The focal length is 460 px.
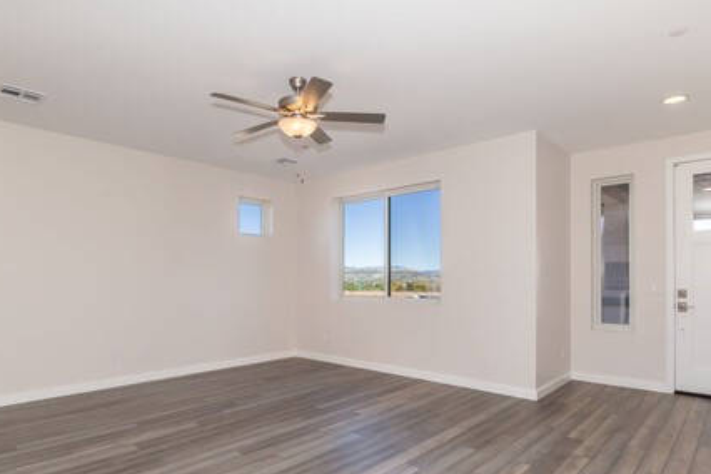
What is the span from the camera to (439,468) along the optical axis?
9.77 ft

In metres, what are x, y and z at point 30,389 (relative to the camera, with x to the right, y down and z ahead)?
(-3.35, 1.58, 4.57)

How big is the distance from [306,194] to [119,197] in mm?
2802

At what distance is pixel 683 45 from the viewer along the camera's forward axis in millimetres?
3215

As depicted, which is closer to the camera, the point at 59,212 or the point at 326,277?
the point at 59,212

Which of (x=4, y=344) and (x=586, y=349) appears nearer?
(x=4, y=344)

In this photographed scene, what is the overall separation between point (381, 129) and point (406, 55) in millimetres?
1569

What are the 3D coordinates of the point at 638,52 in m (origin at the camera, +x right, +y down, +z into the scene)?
(1.90, -1.22, 3.29)

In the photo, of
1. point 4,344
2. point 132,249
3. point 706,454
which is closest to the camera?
point 706,454

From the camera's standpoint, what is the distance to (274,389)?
16.7ft

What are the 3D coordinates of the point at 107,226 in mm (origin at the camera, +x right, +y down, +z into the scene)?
(-2864, -107, 5317)

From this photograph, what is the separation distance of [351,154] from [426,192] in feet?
3.65

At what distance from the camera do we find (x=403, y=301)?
6.04 meters

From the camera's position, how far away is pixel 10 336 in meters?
4.51

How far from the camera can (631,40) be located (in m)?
3.14

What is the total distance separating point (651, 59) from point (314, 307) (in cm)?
514

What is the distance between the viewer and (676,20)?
292cm

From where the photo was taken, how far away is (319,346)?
6.99m

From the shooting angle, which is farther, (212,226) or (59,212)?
(212,226)

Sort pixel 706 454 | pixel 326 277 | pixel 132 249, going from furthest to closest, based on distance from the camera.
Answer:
pixel 326 277
pixel 132 249
pixel 706 454

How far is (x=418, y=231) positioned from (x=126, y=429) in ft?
13.4

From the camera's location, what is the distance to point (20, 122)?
4.68 meters

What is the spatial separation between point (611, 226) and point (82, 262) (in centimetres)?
612
